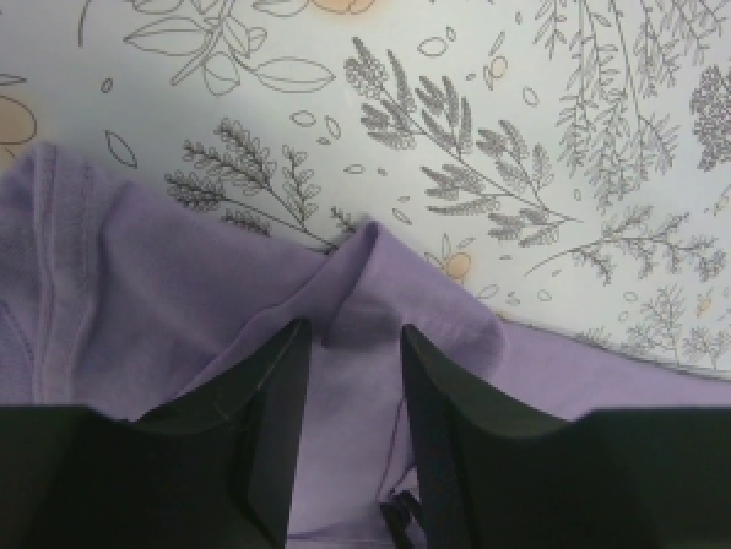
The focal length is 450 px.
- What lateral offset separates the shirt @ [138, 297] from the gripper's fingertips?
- 0.058 meters left
